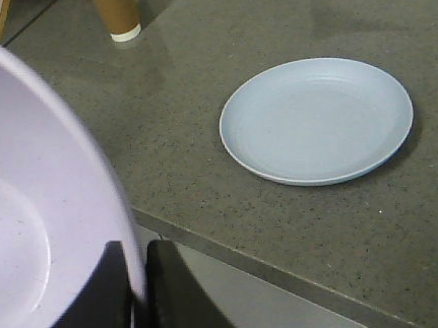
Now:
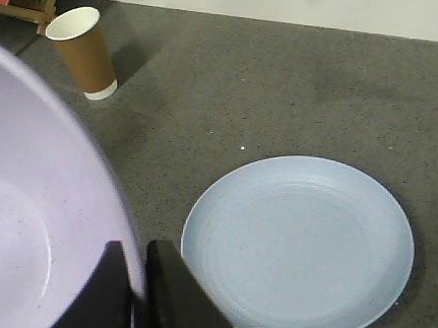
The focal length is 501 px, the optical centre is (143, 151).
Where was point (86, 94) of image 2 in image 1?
[113, 36]
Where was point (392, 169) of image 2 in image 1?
[389, 65]
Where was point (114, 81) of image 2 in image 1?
[138, 25]
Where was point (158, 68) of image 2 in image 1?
[176, 12]
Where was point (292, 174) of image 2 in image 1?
[307, 74]
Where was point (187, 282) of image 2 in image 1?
on the gripper
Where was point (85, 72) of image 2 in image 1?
[113, 14]
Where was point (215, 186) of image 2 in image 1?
[243, 87]
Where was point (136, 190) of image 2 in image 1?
[171, 103]
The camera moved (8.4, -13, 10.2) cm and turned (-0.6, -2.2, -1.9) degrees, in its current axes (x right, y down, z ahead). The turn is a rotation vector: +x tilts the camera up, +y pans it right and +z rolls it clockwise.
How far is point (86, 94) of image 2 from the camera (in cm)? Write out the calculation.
In image 1: (113, 36)
Lens distortion: small
Corrected for the turn = (113, 36) rotated by (0.6, 2.2, 1.9) degrees = (136, 30)
Disparity in y = 30 − 94 = -64 px
Pixels from centre = 30 − 151 = -121 px
Depth = (focal length × move down − pixels from centre × move ahead) ÷ disparity = (501 × (-13) − (-121) × 10.2) ÷ (-64) = (-6513 − (-1234.2)) ÷ (-64) = -5278.8 ÷ (-64) = 82.5 cm
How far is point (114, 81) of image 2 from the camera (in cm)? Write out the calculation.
In image 1: (138, 25)
Lens distortion: small
Corrected for the turn = (138, 25) rotated by (0.6, 2.2, 1.9) degrees = (162, 20)
Disparity in y = 20 − 81 = -61 px
Pixels from centre = 20 − 151 = -131 px
Depth = (focal length × move down − pixels from centre × move ahead) ÷ disparity = (501 × (-13) − (-131) × 10.2) ÷ (-61) = (-6513 − (-1336.2)) ÷ (-61) = -5176.8 ÷ (-61) = 84.9 cm
